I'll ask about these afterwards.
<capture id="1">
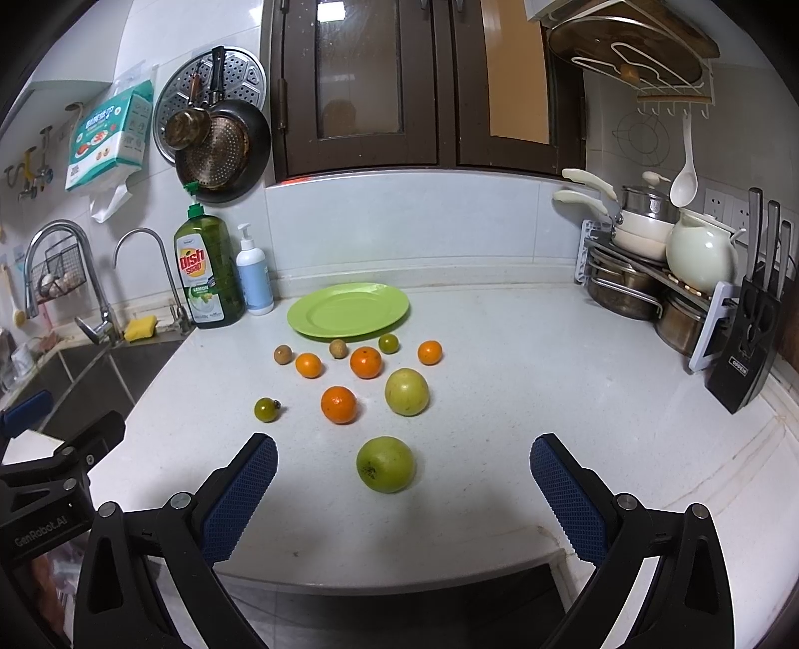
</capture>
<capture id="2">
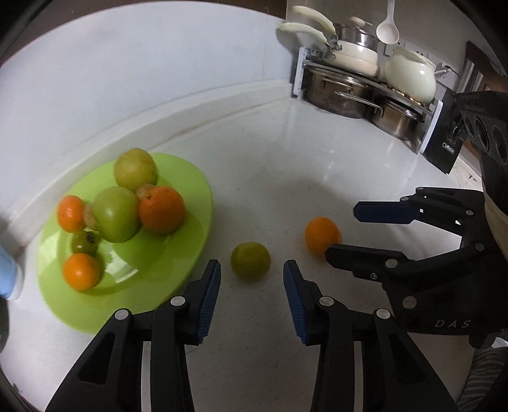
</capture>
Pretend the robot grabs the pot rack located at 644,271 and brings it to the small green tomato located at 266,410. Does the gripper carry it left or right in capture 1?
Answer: left
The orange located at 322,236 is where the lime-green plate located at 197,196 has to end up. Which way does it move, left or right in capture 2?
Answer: right
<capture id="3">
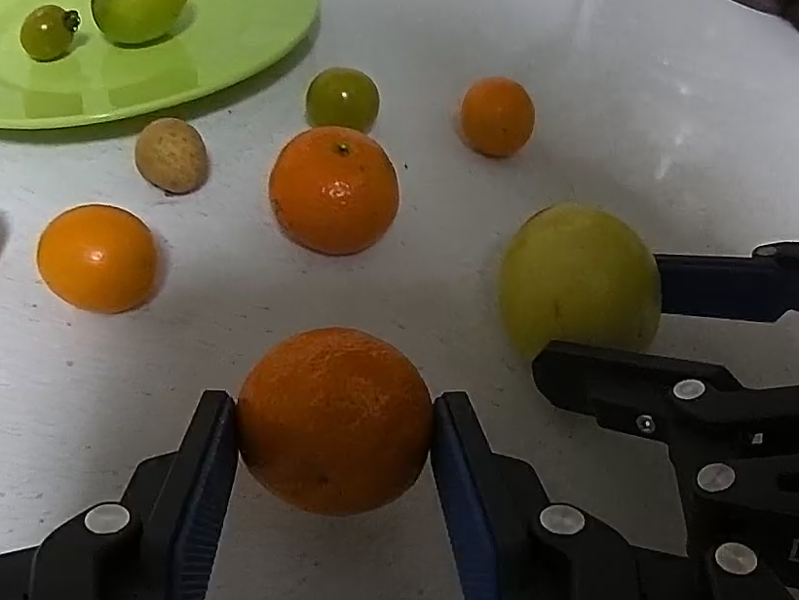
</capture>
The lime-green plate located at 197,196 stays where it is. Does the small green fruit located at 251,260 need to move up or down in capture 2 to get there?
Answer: up
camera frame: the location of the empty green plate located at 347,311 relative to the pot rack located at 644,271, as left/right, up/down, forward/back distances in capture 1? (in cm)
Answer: left 57.4, then down 8.2, then forward 10.8
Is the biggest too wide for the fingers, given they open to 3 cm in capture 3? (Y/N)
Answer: Y
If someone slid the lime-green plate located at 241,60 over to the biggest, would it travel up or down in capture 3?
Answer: down
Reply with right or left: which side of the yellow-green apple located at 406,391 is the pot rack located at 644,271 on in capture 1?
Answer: right
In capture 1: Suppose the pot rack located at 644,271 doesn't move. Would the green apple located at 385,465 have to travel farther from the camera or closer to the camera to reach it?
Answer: farther
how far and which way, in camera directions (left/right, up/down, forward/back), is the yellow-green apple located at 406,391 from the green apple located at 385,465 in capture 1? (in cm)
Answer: right 1.8, then up 4.9, then forward 8.4
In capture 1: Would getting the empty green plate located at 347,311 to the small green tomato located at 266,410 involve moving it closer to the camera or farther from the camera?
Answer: closer
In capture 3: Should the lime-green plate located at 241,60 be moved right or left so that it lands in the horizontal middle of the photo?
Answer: right
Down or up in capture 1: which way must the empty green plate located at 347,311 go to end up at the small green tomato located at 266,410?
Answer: down
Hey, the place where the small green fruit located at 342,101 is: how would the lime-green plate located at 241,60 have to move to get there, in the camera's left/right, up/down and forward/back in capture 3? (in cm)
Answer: right 4.3, then down 2.5, then back 2.2
